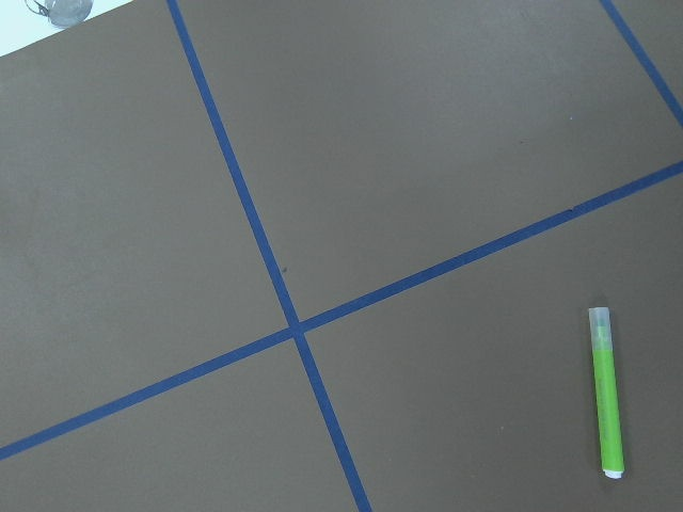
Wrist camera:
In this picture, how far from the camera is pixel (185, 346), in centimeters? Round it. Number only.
45
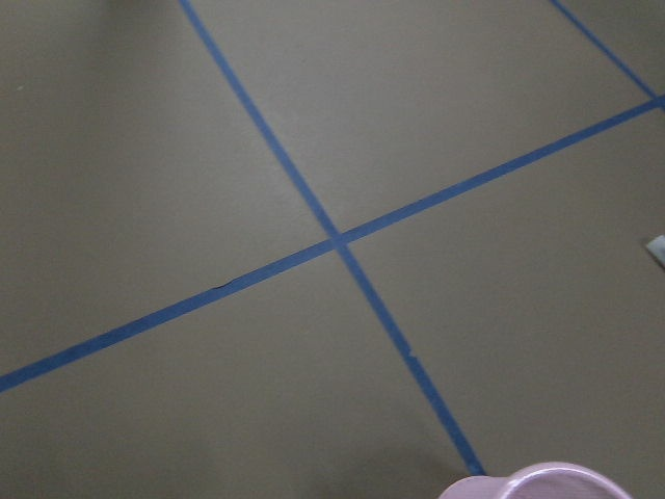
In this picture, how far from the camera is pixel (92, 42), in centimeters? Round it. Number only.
45
